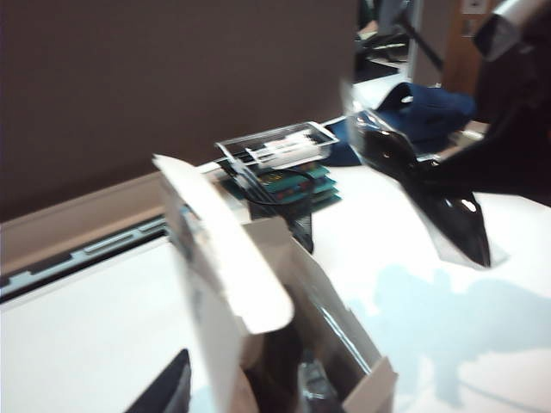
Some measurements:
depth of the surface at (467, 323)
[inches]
15.9
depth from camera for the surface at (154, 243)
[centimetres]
55.1
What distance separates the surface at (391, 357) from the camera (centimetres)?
37.5
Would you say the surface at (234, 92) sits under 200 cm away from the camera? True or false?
True
